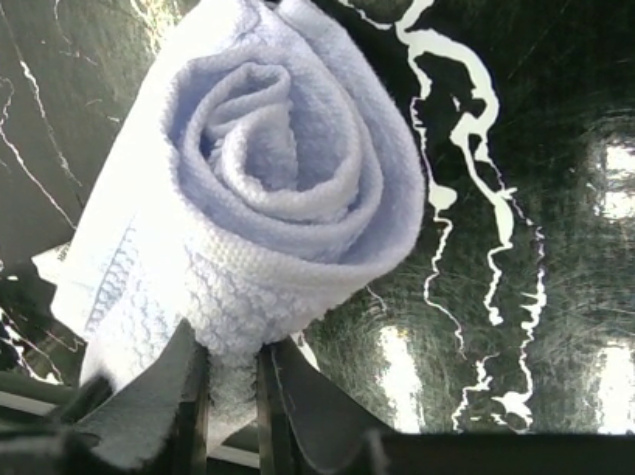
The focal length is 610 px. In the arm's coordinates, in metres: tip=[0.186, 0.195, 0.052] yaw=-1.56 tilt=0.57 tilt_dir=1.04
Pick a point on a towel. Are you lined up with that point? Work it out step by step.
Towel: at (260, 188)
Going straight down, the gripper lands at: (305, 242)
Offset right in the image ≈ 0.010 m, after correcting for the viewing angle (in raw pixels, the point is left of the landing spot)
Offset up in the image ≈ 0.045 m
Image right, in the arm's axes = (cos(yaw), sin(yaw)) = (cos(-1.56), sin(-1.56)) = (0.011, -1.000)
Image up, in the arm's axes = (-sin(yaw), cos(yaw)) = (1.000, 0.011)
Move = offset right × image right + offset up × image up = 0.010 × (0.011, -1.000) + 0.045 × (1.000, 0.011) = (0.045, -0.010) m
New position = tip + move = (0.186, 0.195) + (0.045, -0.010) = (0.231, 0.185) m
Length of the move = √(0.045² + (-0.010)²) = 0.046 m
Lined up (within 0.02 m)? 0.046 ≥ 0.02, so no
